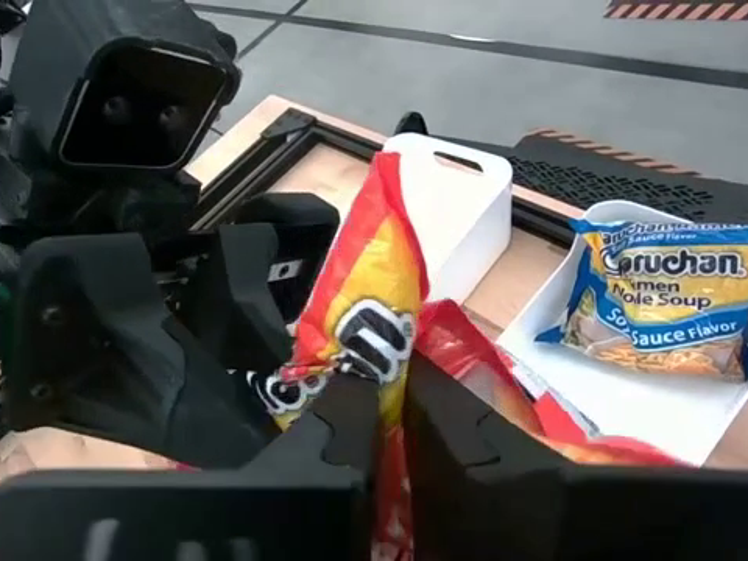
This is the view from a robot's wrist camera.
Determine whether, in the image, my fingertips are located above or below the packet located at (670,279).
In the image, the fingertips are below the packet located at (670,279).
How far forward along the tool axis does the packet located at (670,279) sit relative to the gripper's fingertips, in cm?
19.6 centimeters more.
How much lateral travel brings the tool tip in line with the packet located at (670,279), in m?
Something like 0.201 meters right.
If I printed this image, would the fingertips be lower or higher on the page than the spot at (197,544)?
In the image, the fingertips appear higher than the spot at (197,544).
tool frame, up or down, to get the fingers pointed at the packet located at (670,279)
Move the gripper down.
